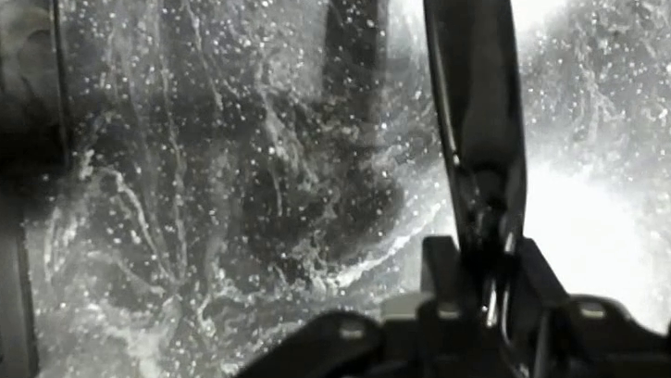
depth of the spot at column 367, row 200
272 millimeters.
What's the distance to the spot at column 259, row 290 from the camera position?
279 millimeters.
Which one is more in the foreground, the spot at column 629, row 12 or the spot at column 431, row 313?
The spot at column 431, row 313.
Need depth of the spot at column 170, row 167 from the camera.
267 millimeters.
